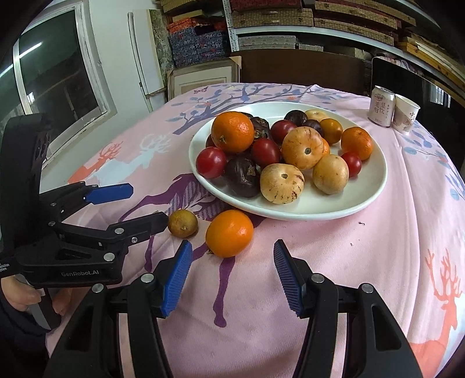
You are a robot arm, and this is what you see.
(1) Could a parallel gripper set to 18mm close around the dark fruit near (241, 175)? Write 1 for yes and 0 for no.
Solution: 0
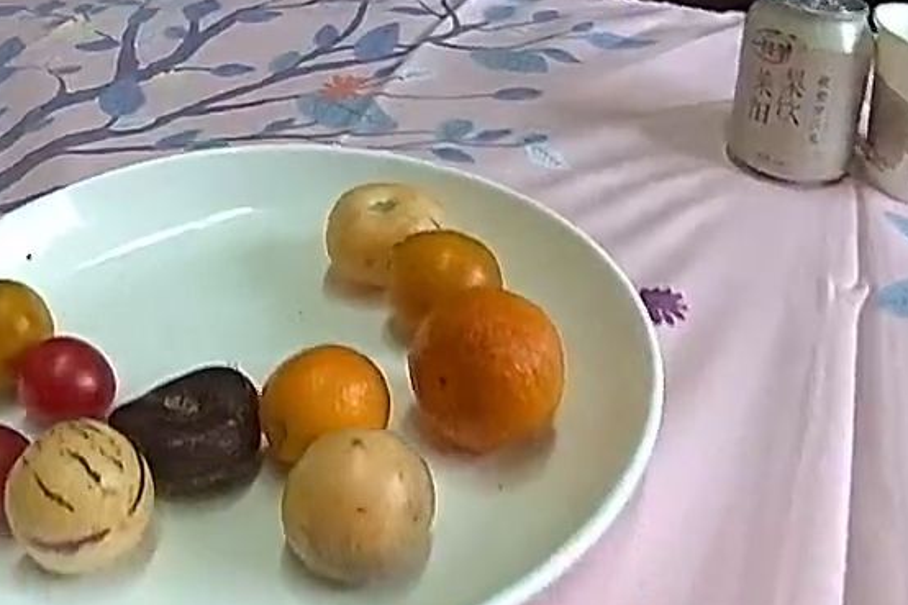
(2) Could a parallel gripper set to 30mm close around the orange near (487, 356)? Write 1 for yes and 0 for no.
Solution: 0
